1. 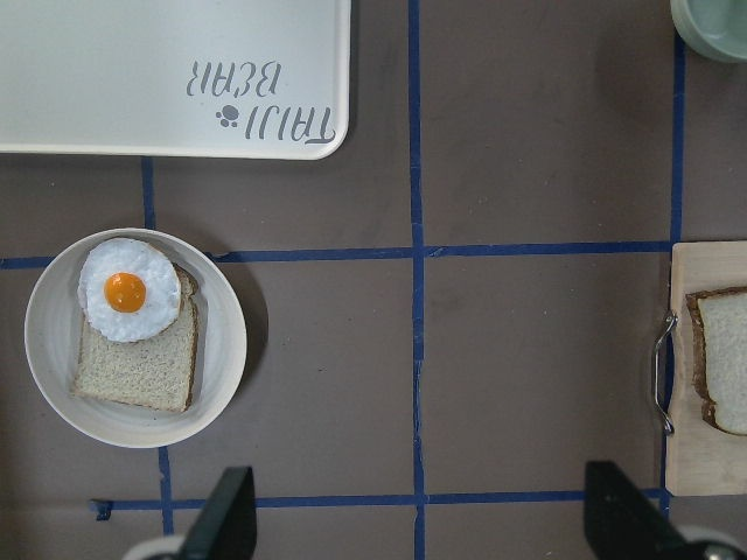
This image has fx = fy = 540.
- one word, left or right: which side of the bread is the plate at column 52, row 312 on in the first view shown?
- Left.
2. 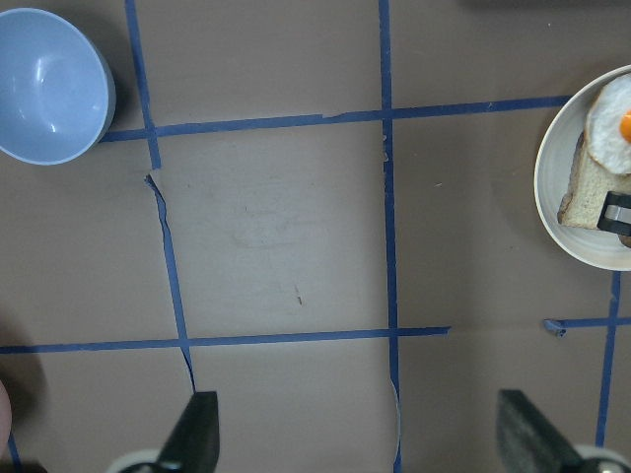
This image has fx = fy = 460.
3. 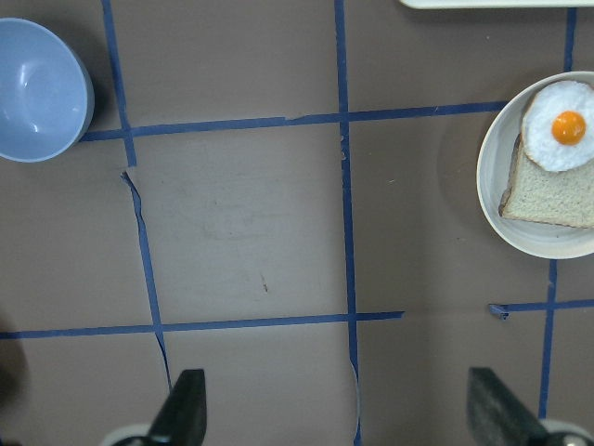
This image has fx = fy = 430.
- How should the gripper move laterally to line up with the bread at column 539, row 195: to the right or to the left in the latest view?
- Right.
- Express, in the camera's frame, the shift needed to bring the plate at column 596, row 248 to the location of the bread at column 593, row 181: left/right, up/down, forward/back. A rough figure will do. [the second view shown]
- Left: 2 centimeters, up: 7 centimeters and back: 2 centimeters.
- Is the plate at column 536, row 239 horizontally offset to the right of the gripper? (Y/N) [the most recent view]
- Y.
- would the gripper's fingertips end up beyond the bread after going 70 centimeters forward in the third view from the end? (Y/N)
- Y.
